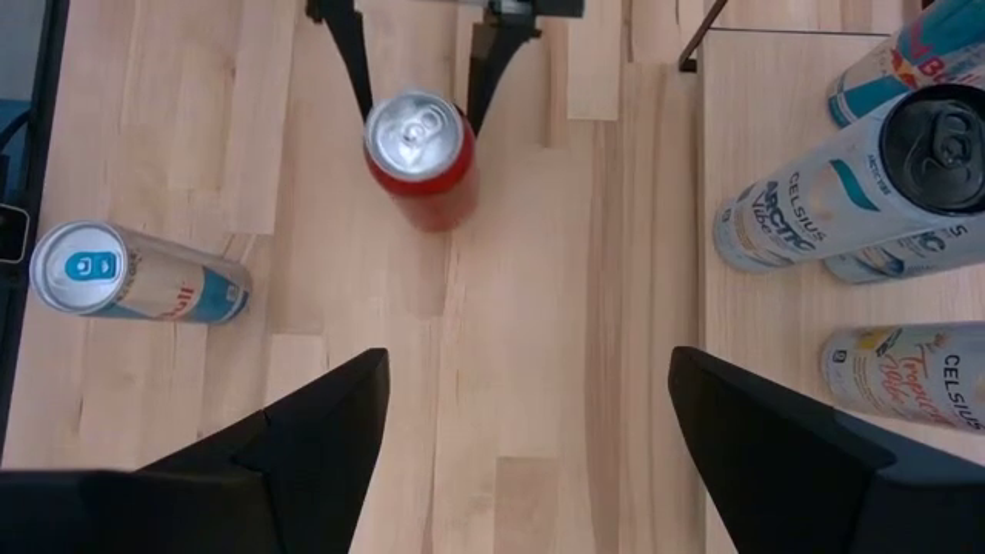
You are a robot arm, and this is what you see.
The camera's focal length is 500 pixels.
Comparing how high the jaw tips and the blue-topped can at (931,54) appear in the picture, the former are lower.
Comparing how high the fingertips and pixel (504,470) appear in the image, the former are higher.
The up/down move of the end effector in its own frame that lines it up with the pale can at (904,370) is 8.2 cm down.
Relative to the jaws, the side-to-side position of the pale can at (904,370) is 21.2 cm right.
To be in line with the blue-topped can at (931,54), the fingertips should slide 23.1 cm right.
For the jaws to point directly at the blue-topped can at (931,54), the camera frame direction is up.
